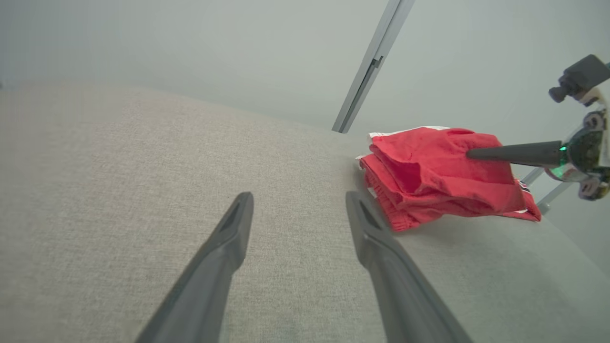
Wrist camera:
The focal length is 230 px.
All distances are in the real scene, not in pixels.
- How far is point (506,78) away from point (435,267)?
- about 86 centimeters
- Which is nearest the camera out of point (236,148) and point (435,267)?
- point (435,267)
- Compare the depth of point (291,241) and point (506,78); which is closer to the camera?
- point (291,241)
- i need the depth for point (419,218)
- about 26 centimeters
- quick q: point (276,222) under 18 centimeters from the cam? Write 1 for yes and 0 for no.
- 0
- Kindly provide the distance between point (236,148) and point (419,218).
- about 23 centimeters
